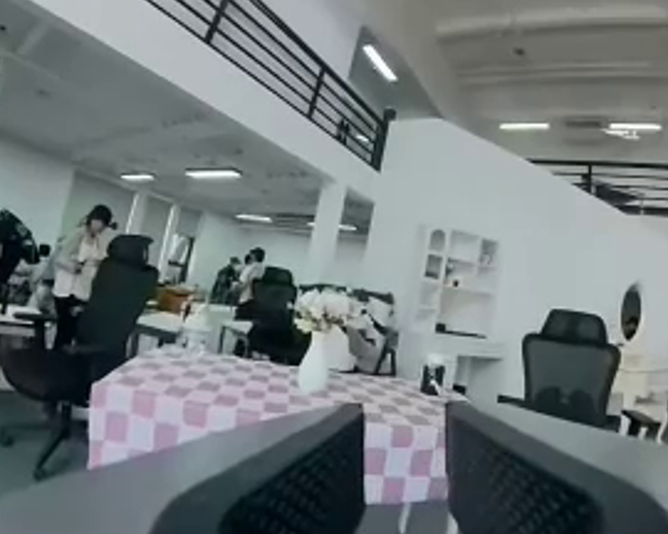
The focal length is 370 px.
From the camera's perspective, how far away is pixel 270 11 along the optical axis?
10.967 feet

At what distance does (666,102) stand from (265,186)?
6891 mm

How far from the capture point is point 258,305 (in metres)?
3.643

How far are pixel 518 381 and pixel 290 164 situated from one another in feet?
11.513

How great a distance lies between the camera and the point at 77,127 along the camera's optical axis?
448.0cm

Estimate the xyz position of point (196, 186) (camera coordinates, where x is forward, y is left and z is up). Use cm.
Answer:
(597.9, 226.0, 127.2)

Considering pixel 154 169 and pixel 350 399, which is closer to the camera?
pixel 350 399

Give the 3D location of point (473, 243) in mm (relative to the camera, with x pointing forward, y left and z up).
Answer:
(4030, -1582, 255)

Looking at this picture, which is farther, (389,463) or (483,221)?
(483,221)

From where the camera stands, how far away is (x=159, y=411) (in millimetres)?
942

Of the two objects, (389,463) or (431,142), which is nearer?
(389,463)

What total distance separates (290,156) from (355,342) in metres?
2.012

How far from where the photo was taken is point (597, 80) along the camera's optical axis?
493.5 centimetres

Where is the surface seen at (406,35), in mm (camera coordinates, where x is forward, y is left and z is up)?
(5080, -1037, 3615)

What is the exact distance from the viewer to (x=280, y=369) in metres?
1.471

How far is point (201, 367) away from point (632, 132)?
711.8cm

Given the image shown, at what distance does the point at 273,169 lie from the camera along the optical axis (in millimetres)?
4858

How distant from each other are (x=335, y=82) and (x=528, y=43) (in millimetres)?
3560

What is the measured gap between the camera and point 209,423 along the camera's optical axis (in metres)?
0.955

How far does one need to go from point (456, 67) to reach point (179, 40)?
5.414 metres

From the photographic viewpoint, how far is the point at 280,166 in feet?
15.430

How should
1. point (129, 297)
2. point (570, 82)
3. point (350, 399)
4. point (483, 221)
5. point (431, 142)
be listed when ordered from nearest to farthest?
point (350, 399)
point (129, 297)
point (483, 221)
point (431, 142)
point (570, 82)

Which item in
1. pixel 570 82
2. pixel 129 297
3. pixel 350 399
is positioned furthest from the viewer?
pixel 570 82
